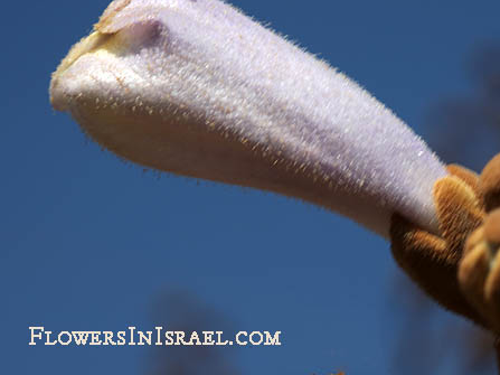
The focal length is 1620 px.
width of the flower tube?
16 millimetres.

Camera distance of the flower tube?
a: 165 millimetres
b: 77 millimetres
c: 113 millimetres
a

